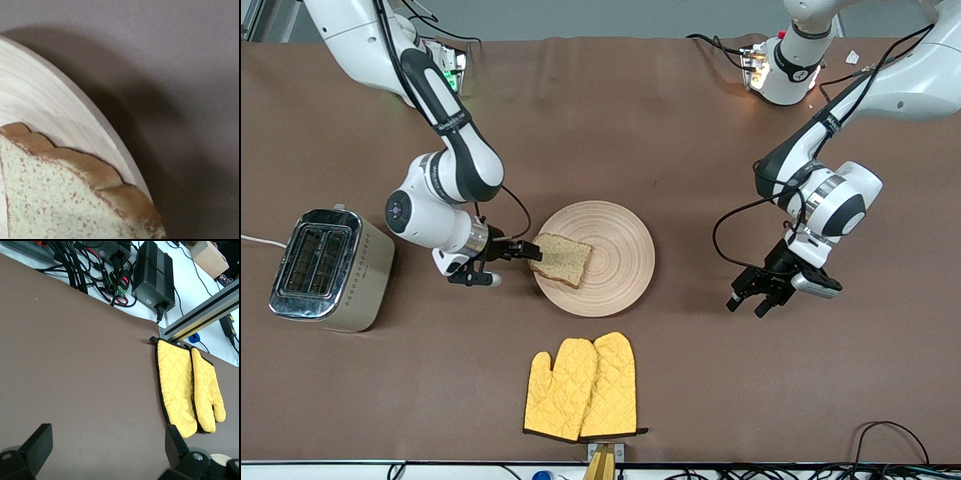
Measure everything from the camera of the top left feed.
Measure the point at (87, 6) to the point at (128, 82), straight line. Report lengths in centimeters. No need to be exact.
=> approx 6 cm
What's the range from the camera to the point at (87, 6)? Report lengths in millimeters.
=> I'd say 229 mm.
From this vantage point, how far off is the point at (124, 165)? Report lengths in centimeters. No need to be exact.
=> Roughly 19 cm from the viewpoint.
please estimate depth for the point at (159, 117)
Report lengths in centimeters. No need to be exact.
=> Estimated at 22 cm.
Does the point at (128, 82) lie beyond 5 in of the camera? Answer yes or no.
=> Yes.
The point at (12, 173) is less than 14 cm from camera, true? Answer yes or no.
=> No.
